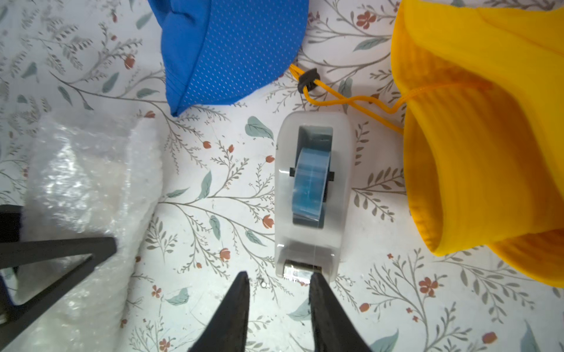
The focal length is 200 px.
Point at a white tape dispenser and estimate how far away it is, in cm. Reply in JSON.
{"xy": [314, 162], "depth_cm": 12.1}
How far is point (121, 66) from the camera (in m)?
0.239
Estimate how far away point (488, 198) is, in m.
0.104
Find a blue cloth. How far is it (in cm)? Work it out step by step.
Pixel: (230, 44)
Edge pixels: (163, 58), (294, 58)
Size in the image = 294 - 163 = 131 px
True size: about 12.1 cm
Distance from the camera = focal length * true size / size in the image = 200 * 12.1 / 131 = 18.5 cm
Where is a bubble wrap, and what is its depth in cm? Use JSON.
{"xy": [95, 182], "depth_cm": 14.8}
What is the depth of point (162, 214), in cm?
21.2
